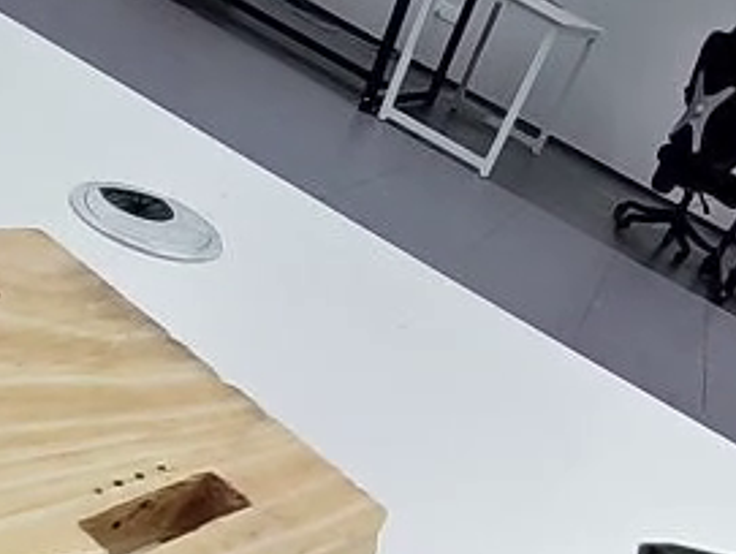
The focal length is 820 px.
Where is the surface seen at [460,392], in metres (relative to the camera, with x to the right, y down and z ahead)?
(0.038, 0.047, 0.340)

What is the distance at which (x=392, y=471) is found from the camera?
27.1cm

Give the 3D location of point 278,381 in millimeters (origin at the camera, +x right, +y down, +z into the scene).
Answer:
(-32, 37, 298)

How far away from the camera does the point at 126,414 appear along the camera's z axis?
0.649 ft

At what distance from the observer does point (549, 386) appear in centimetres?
37.9

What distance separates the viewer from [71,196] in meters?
0.361

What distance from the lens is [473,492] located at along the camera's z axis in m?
0.276

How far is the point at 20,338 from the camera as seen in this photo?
208 millimetres

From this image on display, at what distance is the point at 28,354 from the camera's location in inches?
8.02

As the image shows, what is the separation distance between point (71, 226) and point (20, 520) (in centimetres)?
20.0

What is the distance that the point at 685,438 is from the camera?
38.7 centimetres

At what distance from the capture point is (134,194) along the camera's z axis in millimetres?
387

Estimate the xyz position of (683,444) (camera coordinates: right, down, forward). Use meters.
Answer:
(0.150, 0.078, 0.379)
